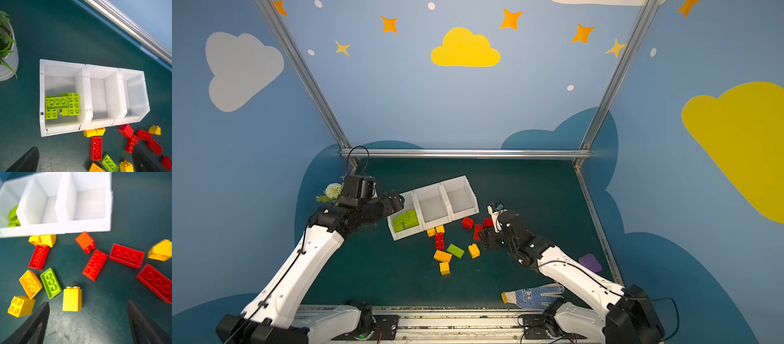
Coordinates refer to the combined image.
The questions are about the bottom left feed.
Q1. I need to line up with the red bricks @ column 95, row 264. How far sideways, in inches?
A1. Right: 1.1 in.

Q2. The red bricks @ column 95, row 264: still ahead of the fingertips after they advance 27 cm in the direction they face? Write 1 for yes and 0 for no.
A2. 0

